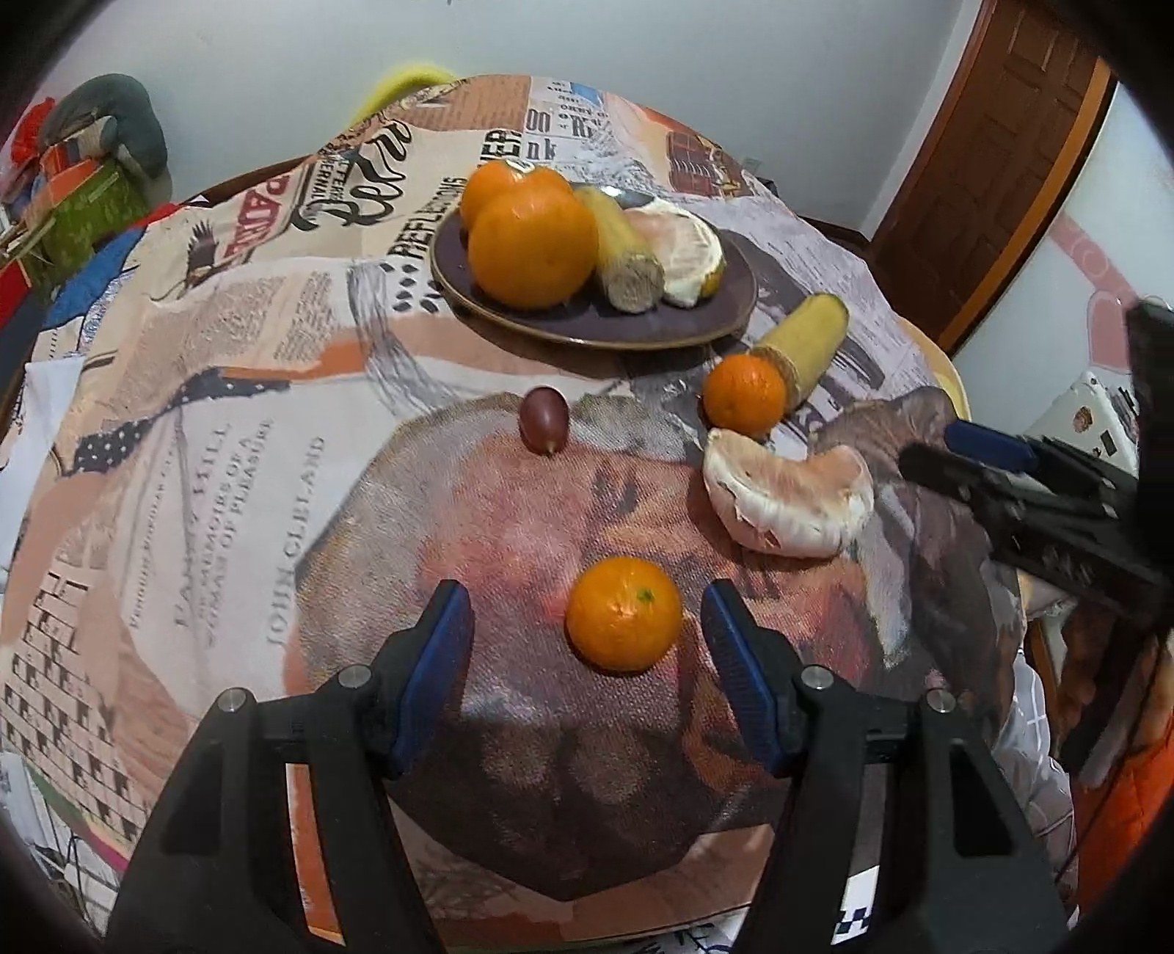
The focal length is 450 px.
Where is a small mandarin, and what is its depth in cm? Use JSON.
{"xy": [624, 613], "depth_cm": 11.4}
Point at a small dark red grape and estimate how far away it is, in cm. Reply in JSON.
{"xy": [544, 419], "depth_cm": 16.8}
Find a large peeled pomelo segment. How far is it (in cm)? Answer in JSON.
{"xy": [789, 500], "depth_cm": 14.4}
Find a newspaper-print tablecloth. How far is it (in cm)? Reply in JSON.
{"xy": [221, 441], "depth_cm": 13.5}
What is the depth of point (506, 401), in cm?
18.4
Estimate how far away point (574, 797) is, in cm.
10.1
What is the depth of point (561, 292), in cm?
20.1
